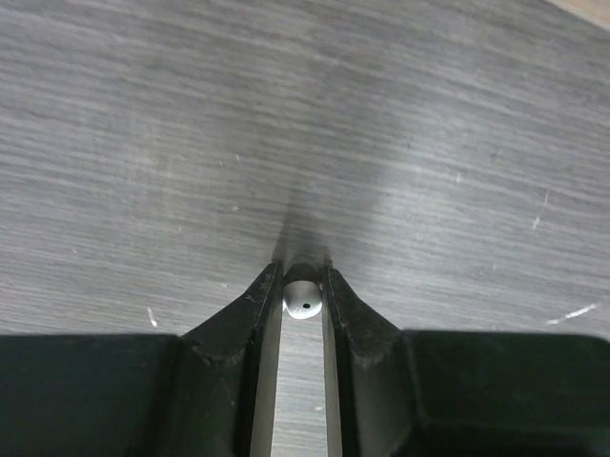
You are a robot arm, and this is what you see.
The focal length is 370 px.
In this photo, of point x=51, y=32 and point x=416, y=427, the more distant one is point x=51, y=32.
From the lens, point x=186, y=267 is about 148 mm away.
Looking at point x=290, y=215 and point x=256, y=88, what sits nearer the lens is point x=256, y=88.
Point x=430, y=104 appears at a camera distance of 123 mm.
Measured from the camera, point x=277, y=110 is 122 mm away.
From point x=186, y=267 to point x=277, y=110 it is 71 mm.
